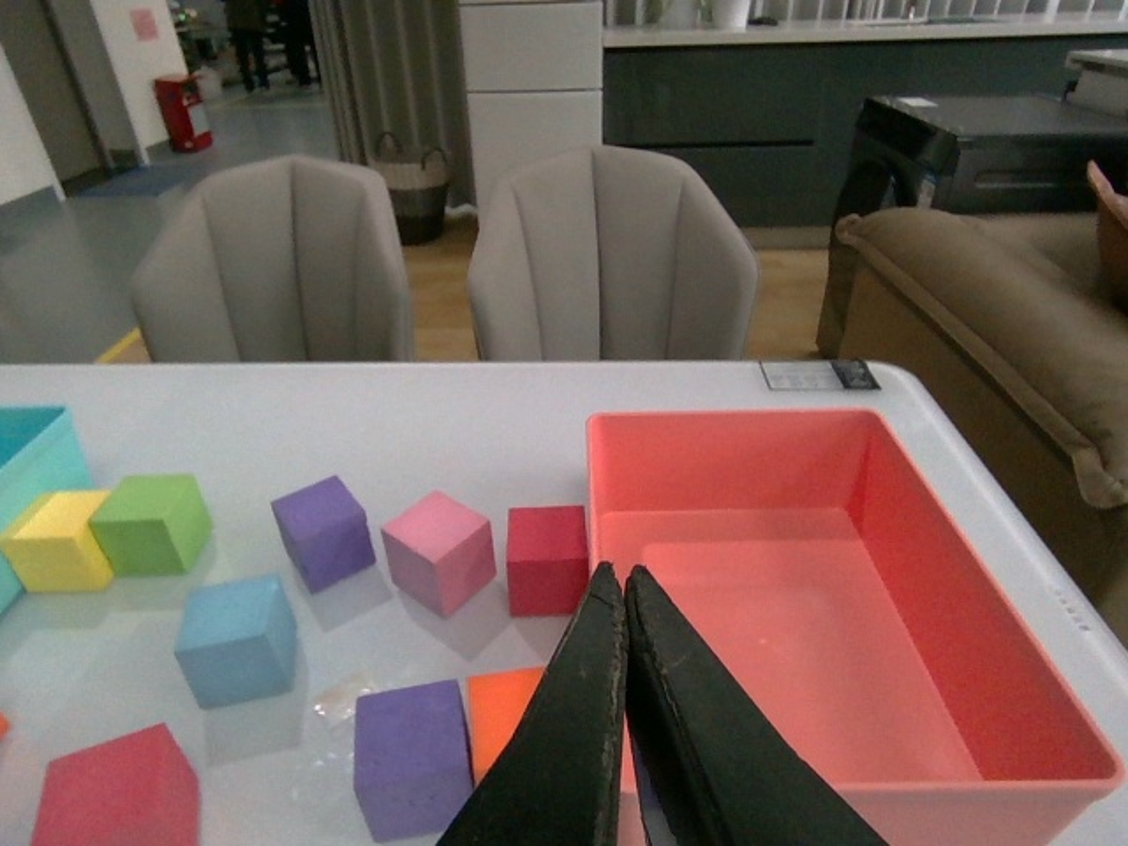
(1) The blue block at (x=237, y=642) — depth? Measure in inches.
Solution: Estimated at 18.0 inches.
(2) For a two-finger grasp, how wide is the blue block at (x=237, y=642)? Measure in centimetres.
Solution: I'd say 8.4 centimetres.
